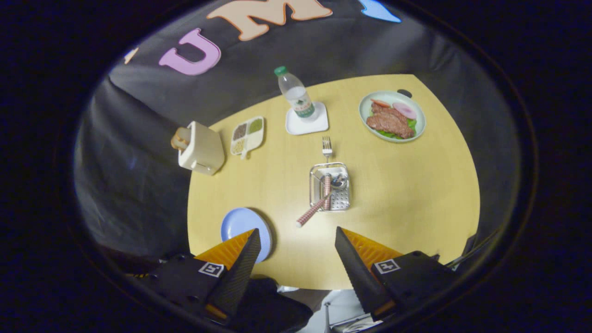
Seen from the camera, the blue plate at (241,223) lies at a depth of 394mm.
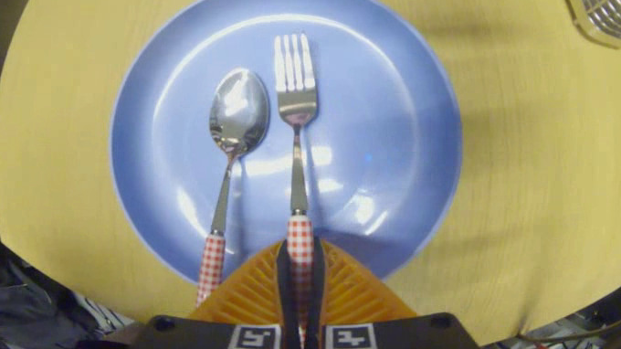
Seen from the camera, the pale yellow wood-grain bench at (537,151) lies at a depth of 166mm.
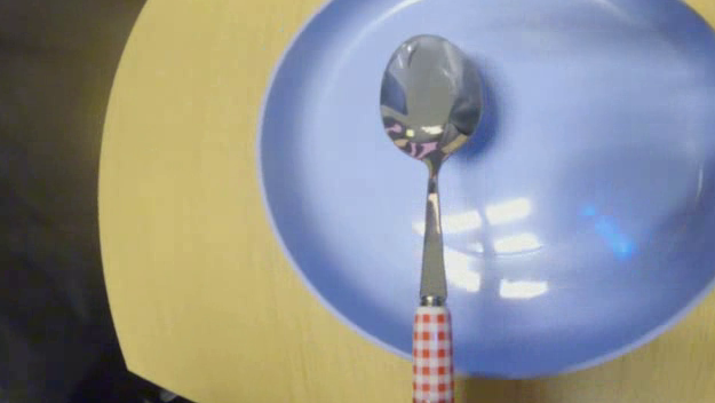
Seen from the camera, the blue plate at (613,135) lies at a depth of 125mm.
